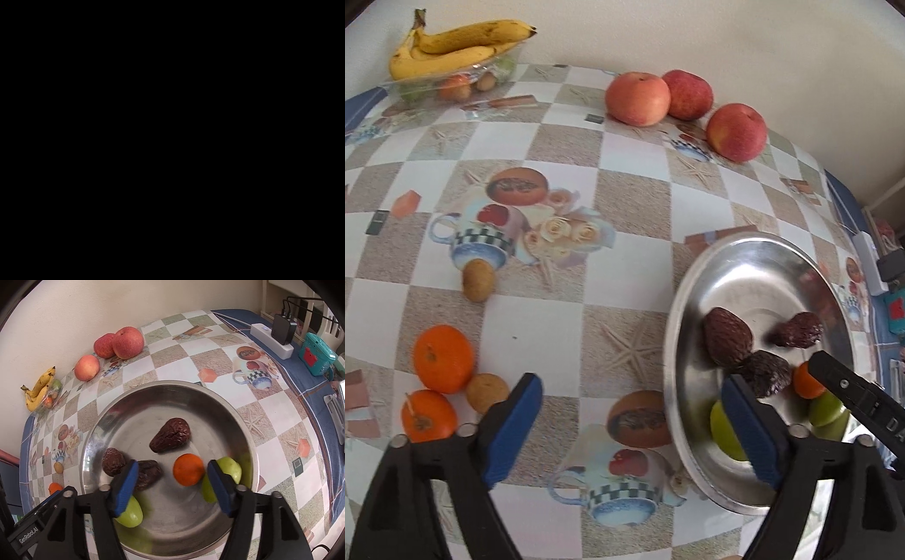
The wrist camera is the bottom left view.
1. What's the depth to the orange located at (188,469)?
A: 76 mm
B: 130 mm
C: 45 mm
B
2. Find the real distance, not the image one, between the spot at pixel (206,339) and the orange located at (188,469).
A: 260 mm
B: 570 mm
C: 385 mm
A
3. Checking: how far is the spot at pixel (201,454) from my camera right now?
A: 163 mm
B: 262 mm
A
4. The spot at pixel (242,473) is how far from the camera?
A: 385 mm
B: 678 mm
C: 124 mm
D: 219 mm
C
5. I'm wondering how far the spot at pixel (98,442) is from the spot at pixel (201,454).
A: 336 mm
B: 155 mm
B
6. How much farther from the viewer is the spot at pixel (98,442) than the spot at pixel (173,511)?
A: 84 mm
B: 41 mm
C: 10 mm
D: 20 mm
B
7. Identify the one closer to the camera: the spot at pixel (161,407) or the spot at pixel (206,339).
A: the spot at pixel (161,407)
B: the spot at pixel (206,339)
A
